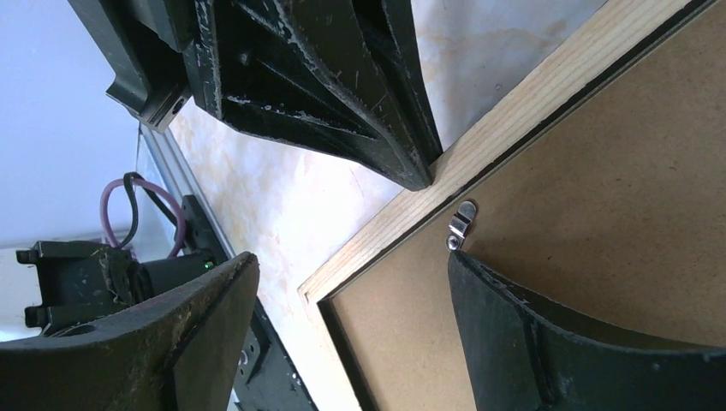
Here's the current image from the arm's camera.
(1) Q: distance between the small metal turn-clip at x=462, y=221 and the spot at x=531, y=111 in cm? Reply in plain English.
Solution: Roughly 4.9 cm in a straight line.
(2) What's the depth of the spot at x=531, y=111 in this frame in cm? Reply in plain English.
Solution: Approximately 11.5 cm.
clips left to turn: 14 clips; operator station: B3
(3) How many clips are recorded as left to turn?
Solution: There are 14 clips left to turn.
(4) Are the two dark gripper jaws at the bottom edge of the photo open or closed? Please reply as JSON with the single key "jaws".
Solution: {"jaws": "open"}
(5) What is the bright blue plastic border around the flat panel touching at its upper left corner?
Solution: The border around the panel is not bright blue plastic; it is pale wood.
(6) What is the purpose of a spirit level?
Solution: A spirit level is used to check whether a surface is truly horizontal or vertical.
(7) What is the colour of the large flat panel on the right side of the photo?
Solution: The large flat panel is brown.
